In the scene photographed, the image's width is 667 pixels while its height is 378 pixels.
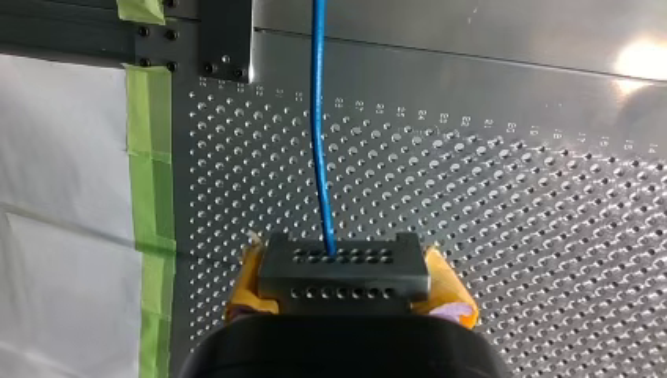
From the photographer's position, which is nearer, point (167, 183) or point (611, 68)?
point (611, 68)

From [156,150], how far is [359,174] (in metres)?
0.222

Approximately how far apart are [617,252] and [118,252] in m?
0.543

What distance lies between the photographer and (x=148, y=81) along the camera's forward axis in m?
0.486

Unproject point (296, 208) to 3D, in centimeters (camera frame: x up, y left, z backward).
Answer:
(-0.7, 4.2, -50.3)

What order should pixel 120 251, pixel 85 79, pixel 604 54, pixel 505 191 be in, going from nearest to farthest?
pixel 604 54
pixel 505 191
pixel 85 79
pixel 120 251

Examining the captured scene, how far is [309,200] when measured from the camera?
49.9 centimetres

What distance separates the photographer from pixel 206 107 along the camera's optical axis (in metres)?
0.483

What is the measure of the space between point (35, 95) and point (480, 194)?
19.17 inches

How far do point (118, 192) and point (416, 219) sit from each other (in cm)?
33.6

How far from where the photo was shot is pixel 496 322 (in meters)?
0.501

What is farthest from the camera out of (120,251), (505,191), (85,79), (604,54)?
(120,251)

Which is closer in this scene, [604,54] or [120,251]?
[604,54]

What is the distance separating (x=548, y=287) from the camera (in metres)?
0.476

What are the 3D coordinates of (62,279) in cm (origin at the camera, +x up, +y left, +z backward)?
(-10.0, 35.5, -61.9)

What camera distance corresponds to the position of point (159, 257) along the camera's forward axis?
562mm

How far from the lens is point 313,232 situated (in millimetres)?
509

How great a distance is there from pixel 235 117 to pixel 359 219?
0.164 meters

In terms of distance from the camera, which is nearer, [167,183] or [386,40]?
[386,40]

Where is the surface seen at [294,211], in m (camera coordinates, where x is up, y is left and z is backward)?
(-0.010, 0.043, -0.504)

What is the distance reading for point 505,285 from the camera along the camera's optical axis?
0.484 m

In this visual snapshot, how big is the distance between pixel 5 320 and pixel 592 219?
77.1 centimetres

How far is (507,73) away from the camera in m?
0.414
